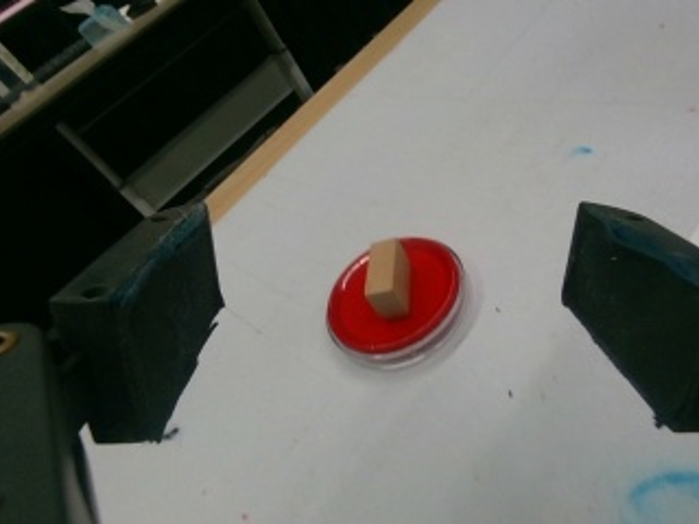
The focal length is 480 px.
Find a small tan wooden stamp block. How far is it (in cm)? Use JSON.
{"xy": [387, 276], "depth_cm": 23.1}
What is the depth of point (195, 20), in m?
1.588
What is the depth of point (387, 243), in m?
0.246
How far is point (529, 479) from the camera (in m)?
0.180
